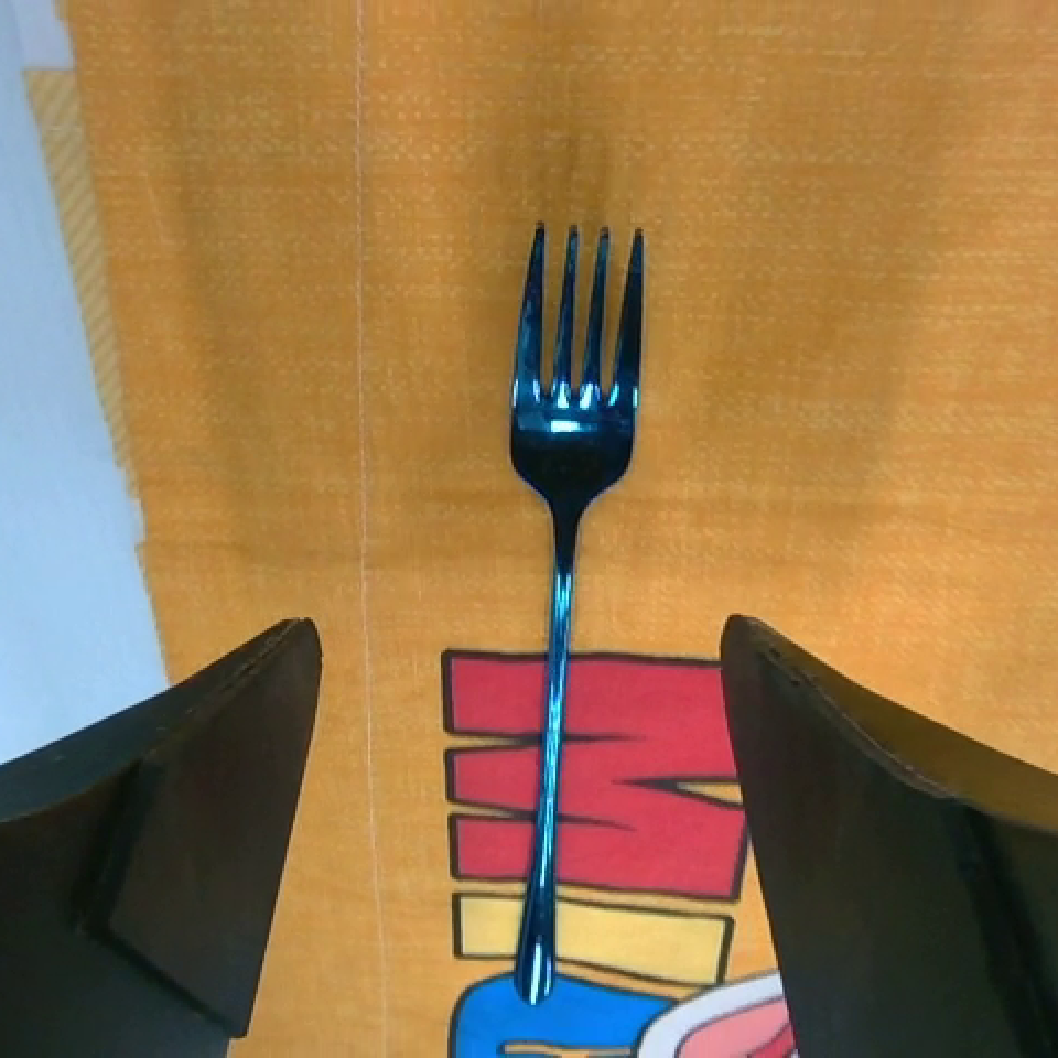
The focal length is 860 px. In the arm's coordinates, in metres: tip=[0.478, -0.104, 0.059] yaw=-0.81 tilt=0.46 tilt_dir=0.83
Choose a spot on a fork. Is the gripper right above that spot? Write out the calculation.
Fork: at (571, 435)
Where the gripper would land: (524, 562)
Error right in the picture ≈ 0.009 m
Error up in the picture ≈ 0.027 m
Picture right, in the arm's axes = (cos(yaw), sin(yaw)) = (cos(-0.81), sin(-0.81)) = (0.689, -0.724)
Picture up, in the arm's axes = (-sin(yaw), cos(yaw)) = (0.724, 0.689)
Move = error right · picture right + error up · picture up = 0.009 · (0.689, -0.724) + 0.027 · (0.724, 0.689) = (0.026, 0.012) m
Target = tip + move = (0.478, -0.104) + (0.026, 0.012) = (0.504, -0.092) m
Distance to move = √(0.026² + 0.012²) = 0.029 m
Lined up (within 0.02 m)? 0.029 ≥ 0.02, so no
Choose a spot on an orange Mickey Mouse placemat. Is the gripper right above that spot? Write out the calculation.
Orange Mickey Mouse placemat: at (924, 219)
Where the gripper would land: (524, 562)
Error right in the picture ≈ 0.067 m
Error up in the picture ≈ 0.067 m
Picture right, in the arm's axes = (cos(yaw), sin(yaw)) = (cos(-0.81), sin(-0.81)) = (0.689, -0.724)
Picture up, in the arm's axes = (-sin(yaw), cos(yaw)) = (0.724, 0.689)
Move = error right · picture right + error up · picture up = 0.067 · (0.689, -0.724) + 0.067 · (0.724, 0.689) = (0.095, -0.002) m
Target = tip + move = (0.478, -0.104) + (0.095, -0.002) = (0.573, -0.106) m
Distance to move = √(0.095² + (-0.002)²) = 0.095 m
Lined up (within 0.02 m)? 0.095 ≥ 0.02, so no
